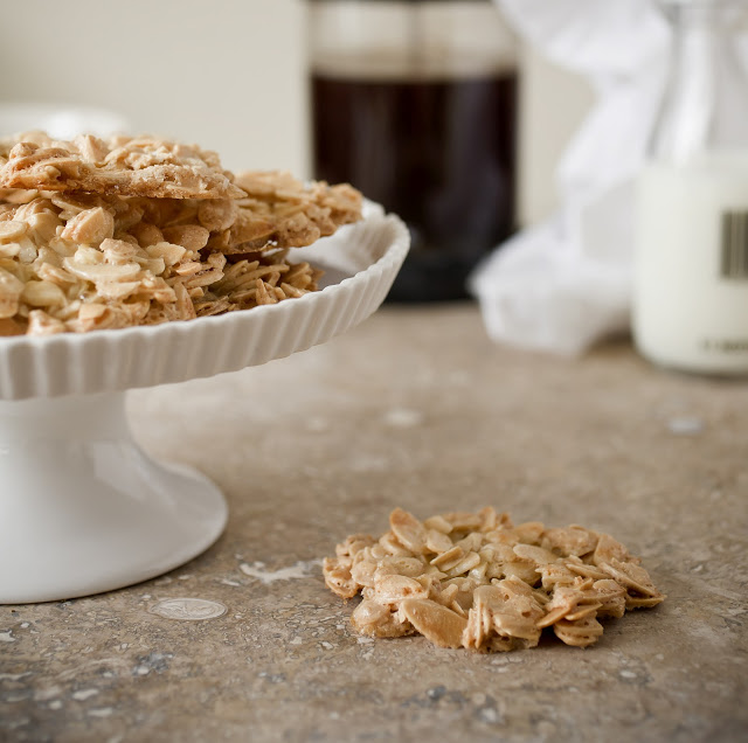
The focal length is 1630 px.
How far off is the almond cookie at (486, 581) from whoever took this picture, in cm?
~39.0 centimetres
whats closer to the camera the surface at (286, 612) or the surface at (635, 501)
The surface at (286, 612)
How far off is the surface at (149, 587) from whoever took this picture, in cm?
~40.4 centimetres
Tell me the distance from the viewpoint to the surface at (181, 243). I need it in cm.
~38.1 centimetres
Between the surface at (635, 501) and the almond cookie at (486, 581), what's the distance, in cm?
~8.0 centimetres
